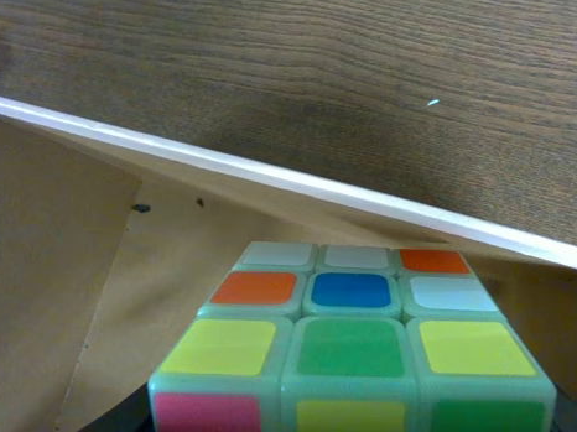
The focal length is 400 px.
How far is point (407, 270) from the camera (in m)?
0.091
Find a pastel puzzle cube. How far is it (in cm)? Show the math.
Location: (349, 383)
Endpoints: (284, 374), (414, 374)
Apparent size = 414 - 284 = 130 px
Physical size ≈ 1.9 cm
Depth = focal length * physical size / apparent size = 400 * 1.9 / 130 = 5.8 cm
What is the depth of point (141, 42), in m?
0.227
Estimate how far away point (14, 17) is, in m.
0.242
